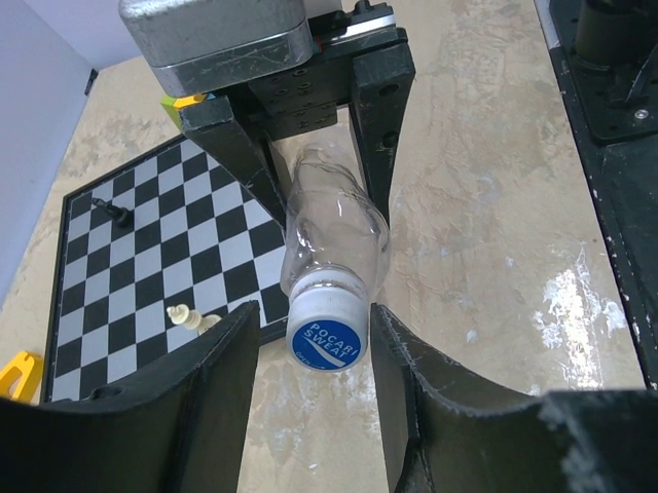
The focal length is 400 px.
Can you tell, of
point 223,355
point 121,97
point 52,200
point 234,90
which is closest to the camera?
point 223,355

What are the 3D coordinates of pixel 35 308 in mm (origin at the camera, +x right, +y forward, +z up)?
(-384, 506, -75)

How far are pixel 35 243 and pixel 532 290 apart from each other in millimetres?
638

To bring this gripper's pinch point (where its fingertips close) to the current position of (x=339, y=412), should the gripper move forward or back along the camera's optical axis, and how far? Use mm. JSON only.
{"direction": "forward", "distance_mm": 177}

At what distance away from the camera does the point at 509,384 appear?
0.292 metres

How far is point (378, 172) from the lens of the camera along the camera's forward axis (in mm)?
194

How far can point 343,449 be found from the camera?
0.312m

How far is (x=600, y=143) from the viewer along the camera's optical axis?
0.341 m

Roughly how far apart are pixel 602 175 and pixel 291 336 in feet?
1.048

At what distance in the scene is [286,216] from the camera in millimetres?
192

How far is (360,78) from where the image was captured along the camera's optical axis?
0.145m

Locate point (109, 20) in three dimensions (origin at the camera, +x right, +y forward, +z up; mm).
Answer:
(-384, 672, 390)

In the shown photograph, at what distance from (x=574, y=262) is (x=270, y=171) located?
0.837 feet

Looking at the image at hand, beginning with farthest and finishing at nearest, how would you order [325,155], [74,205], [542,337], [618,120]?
[74,205] → [618,120] → [542,337] → [325,155]

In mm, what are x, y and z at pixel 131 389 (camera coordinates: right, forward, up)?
(-39, 76, -27)

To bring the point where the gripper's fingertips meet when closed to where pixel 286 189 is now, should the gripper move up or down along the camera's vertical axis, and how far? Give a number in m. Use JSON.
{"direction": "up", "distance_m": 0.056}

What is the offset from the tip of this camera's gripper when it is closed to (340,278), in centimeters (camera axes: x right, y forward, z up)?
(1.0, 0.6, 1.3)

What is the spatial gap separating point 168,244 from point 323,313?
0.355 meters

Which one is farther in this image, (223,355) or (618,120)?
(618,120)

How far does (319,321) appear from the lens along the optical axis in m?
0.137

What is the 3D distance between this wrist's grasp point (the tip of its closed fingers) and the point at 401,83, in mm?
92

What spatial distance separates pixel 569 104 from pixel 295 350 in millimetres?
369

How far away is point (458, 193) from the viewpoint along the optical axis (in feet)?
1.226

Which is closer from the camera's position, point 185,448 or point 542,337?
point 185,448

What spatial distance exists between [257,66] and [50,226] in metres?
0.613

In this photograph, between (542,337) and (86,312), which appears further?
(86,312)

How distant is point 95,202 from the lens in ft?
1.510
